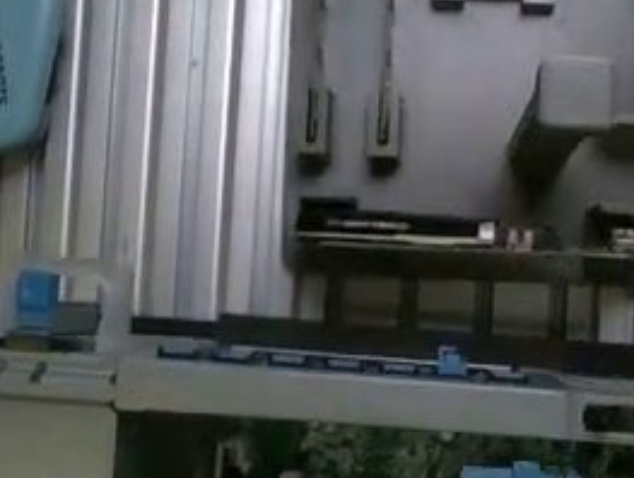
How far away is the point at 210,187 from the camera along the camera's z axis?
510 mm

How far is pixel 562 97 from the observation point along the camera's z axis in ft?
1.157

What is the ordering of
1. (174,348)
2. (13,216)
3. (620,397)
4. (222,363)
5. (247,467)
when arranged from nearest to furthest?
(620,397), (222,363), (174,348), (247,467), (13,216)

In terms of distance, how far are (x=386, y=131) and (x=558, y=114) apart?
145 millimetres

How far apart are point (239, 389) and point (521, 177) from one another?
219 mm

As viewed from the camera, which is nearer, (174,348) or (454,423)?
(454,423)

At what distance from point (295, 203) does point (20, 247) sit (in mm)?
145

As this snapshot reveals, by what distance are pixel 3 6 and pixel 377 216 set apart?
21.5 centimetres

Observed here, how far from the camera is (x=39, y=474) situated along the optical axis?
343 millimetres

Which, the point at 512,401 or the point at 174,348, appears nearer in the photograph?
the point at 512,401

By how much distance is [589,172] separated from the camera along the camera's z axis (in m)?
0.483

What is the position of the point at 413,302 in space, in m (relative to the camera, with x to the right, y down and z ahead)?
(0.051, 0.033, 0.493)

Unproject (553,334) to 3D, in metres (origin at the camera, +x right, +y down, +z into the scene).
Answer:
(0.123, 0.050, 0.484)

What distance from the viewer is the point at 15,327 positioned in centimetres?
35.3

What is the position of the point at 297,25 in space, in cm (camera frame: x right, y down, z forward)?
(-0.8, -11.0, 50.7)

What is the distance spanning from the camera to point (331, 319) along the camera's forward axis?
1.629ft

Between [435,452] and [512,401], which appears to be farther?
[435,452]

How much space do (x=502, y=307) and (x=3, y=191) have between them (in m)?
0.267

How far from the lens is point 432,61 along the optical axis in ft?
1.629

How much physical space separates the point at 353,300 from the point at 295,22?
0.481 feet

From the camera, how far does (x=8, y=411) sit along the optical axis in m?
0.344

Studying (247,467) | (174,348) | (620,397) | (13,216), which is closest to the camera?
(620,397)

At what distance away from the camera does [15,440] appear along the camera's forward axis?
0.344 metres
